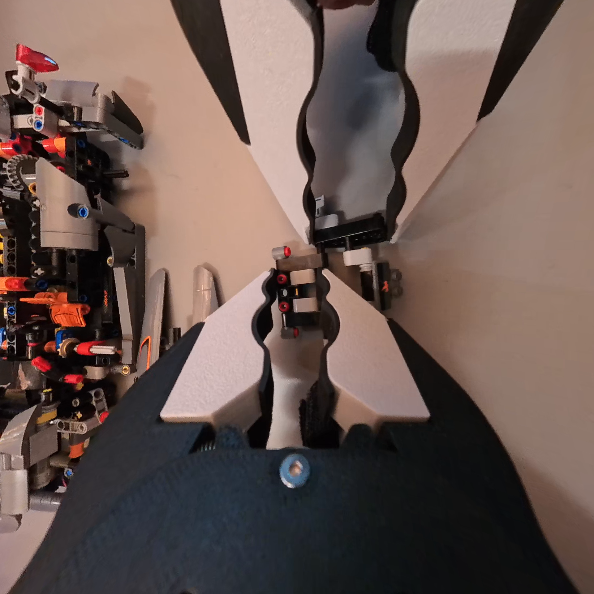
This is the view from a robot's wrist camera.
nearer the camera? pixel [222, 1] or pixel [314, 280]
Pixel [222, 1].

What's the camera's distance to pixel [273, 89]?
7.9 cm.

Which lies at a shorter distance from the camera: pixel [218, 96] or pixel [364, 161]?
Pixel [218, 96].

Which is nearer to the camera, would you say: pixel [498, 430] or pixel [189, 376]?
Pixel [189, 376].

